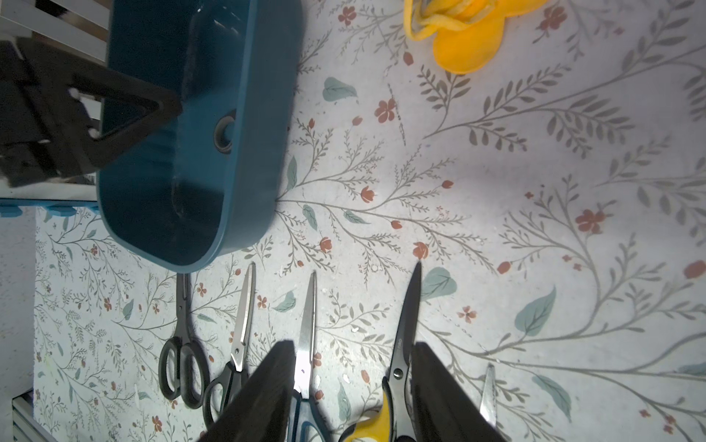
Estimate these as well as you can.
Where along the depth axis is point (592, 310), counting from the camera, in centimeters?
Depth: 14.3 cm.
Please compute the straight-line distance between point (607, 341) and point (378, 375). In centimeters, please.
roughly 14.5 cm
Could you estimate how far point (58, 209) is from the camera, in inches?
It's about 11.2 in away.
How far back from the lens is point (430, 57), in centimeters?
Depth: 17.5 cm.
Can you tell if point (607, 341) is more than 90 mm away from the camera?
yes
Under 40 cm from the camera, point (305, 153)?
yes
